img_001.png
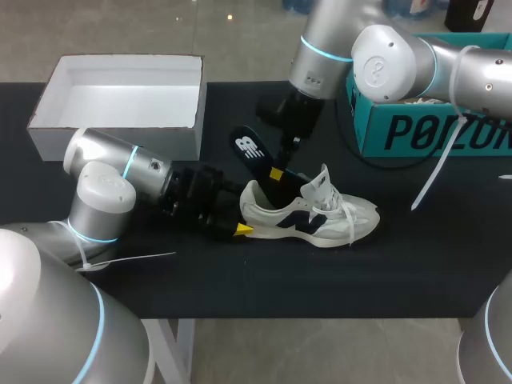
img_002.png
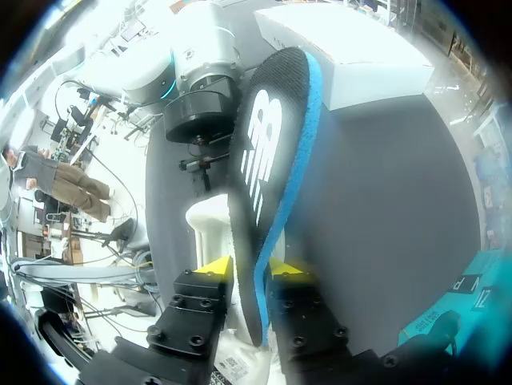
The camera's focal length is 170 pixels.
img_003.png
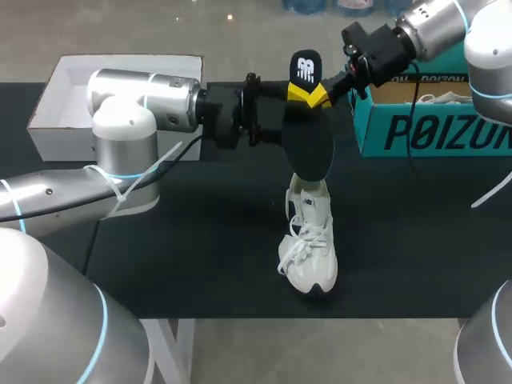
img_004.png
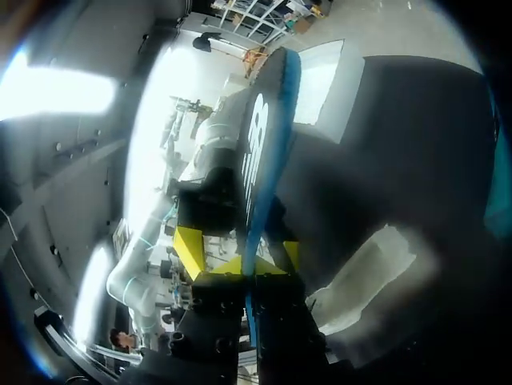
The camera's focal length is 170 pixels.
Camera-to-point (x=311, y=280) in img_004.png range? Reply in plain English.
From where the picture was taken, point (x=311, y=280) in img_004.png is about 14.8 in away.
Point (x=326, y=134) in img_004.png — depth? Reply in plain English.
Point (x=326, y=134) in img_004.png sits 14.0 in from the camera.
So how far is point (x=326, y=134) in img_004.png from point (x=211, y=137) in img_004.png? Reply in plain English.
As the crow flies, point (x=326, y=134) in img_004.png to point (x=211, y=137) in img_004.png is 10.5 in.
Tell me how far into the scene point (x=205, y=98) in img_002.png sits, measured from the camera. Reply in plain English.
The depth of point (x=205, y=98) in img_002.png is 5.0 in.
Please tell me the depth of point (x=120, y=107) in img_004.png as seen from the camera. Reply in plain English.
From the lens, point (x=120, y=107) in img_004.png is about 116.0 in away.
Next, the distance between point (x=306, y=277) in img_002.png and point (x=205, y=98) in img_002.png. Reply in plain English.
The vector from point (x=306, y=277) in img_002.png to point (x=205, y=98) in img_002.png has a length of 6.1 in.
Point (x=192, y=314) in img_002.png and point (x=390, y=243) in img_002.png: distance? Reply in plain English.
The distance from point (x=192, y=314) in img_002.png to point (x=390, y=243) in img_002.png is 9.7 in.
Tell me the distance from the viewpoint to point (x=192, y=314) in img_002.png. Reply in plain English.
Relative to the camera, point (x=192, y=314) in img_002.png sits at a depth of 2.4 in.
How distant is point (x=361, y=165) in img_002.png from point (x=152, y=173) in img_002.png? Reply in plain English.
The distance from point (x=152, y=173) in img_002.png to point (x=361, y=165) in img_002.png is 15.6 in.
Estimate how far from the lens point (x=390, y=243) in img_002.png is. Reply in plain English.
The photo places point (x=390, y=243) in img_002.png at a depth of 6.5 in.
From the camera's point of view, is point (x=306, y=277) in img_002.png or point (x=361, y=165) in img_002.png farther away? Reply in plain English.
Between point (x=361, y=165) in img_002.png and point (x=306, y=277) in img_002.png, the greater distance from the camera belongs to point (x=361, y=165) in img_002.png.
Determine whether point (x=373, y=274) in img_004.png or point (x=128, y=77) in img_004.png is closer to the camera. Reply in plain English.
Looking at point (x=373, y=274) in img_004.png and point (x=128, y=77) in img_004.png, the camera sits closer to point (x=373, y=274) in img_004.png.
